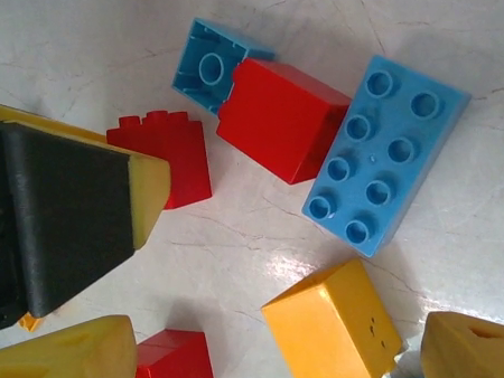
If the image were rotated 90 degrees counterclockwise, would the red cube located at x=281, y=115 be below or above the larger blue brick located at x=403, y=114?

below

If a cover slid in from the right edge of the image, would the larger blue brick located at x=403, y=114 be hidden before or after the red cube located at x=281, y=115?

before

